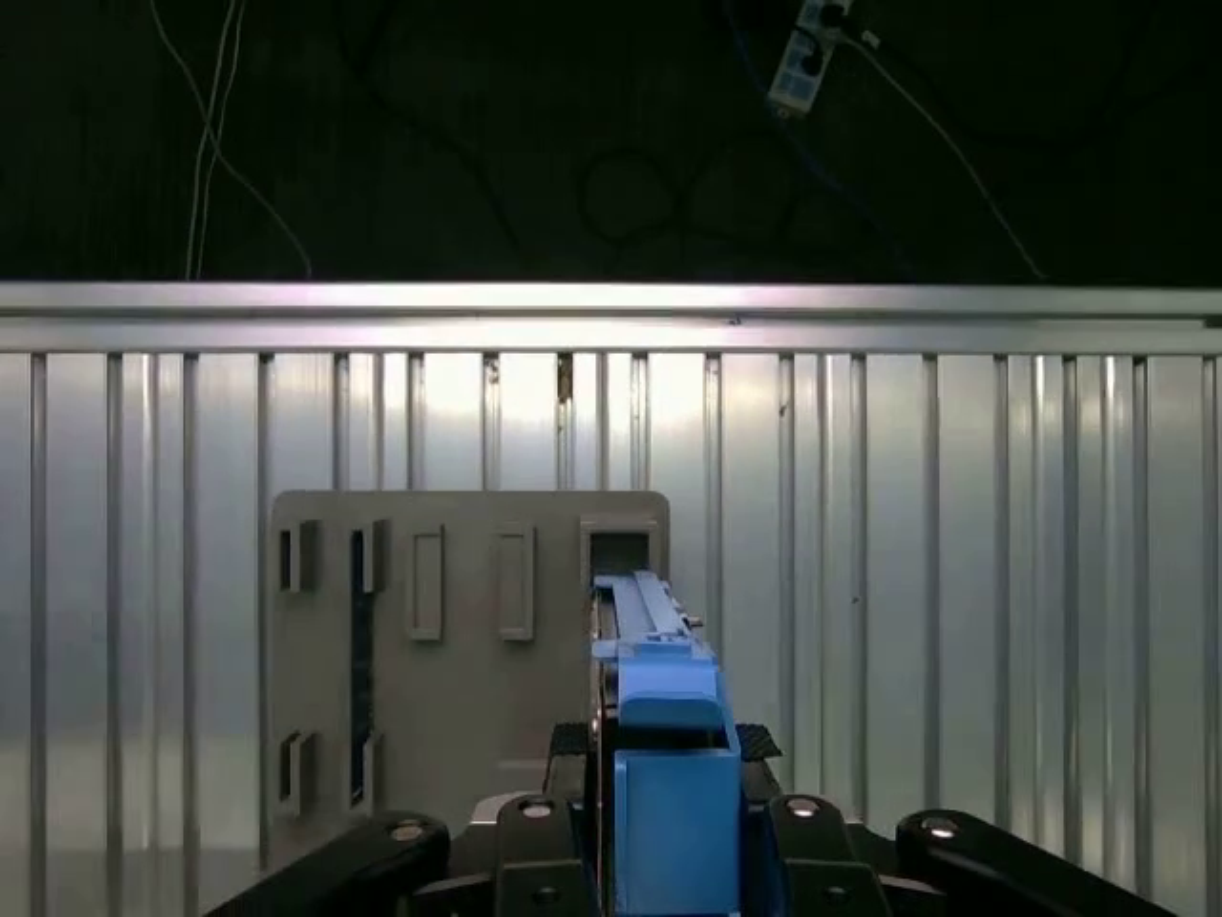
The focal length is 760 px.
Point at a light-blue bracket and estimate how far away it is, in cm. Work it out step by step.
Pixel: (676, 784)
Edge pixels: (619, 747), (735, 737)
Size in the image = √((735 − 619)² + (747 − 737)²) = 116 px
Actual size ≈ 1.9 cm
Depth = focal length × actual size / size in the image = 760 × 1.9 / 116 = 12.4 cm
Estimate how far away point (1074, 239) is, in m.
1.273
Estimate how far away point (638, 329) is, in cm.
41.0
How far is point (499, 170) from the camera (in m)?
1.239
